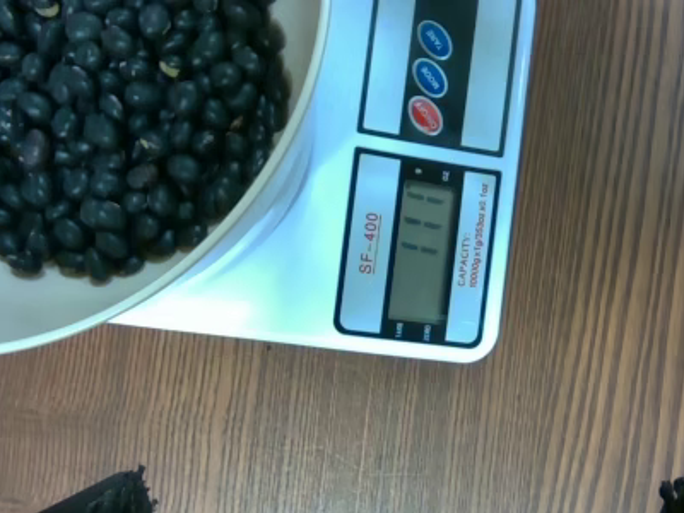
I want to know how far the display at column 418, row 288 is from the camera. Answer in mm.
Approximately 205 millimetres.

What is the maximum extent of the display at column 418, row 288 in mm?
Approximately 52 millimetres.

What's the length of the vector from the display at column 418, row 288 to the scale at column 365, row 271 in mm?
Approximately 20 millimetres.

Planning a pinch grasp on the display at column 418, row 288: how wide is it in mm?
Approximately 19 millimetres.

